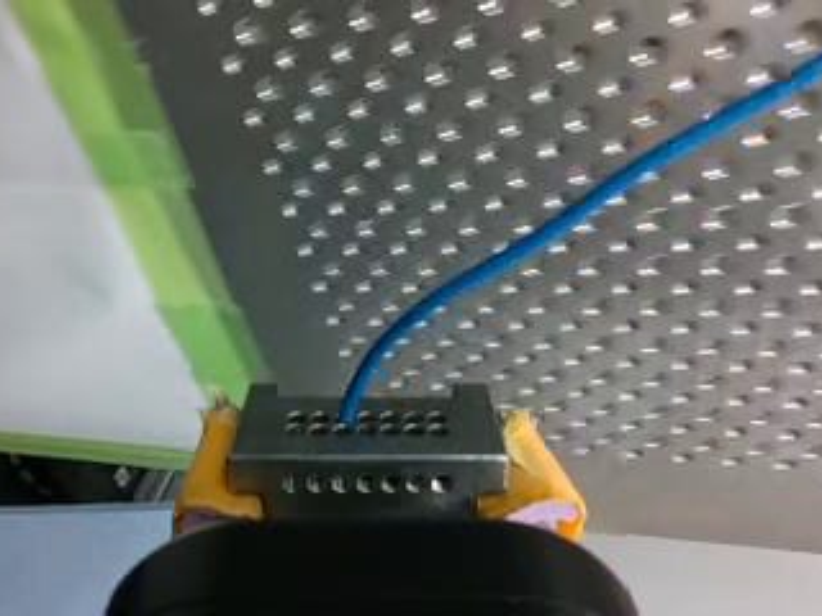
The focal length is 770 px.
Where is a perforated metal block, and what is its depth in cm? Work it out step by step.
Pixel: (366, 450)
Opposite edges: (232, 450), (504, 450)
Span in pixels = 504 - 232 = 272 px
True span ≈ 4.1 cm
Depth = focal length × true span / span in pixels = 770 × 4.1 / 272 = 11.6 cm
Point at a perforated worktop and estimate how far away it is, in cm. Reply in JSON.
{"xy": [705, 386], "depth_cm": 30.9}
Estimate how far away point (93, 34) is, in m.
0.269
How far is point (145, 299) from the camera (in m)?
0.368
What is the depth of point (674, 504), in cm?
36.9
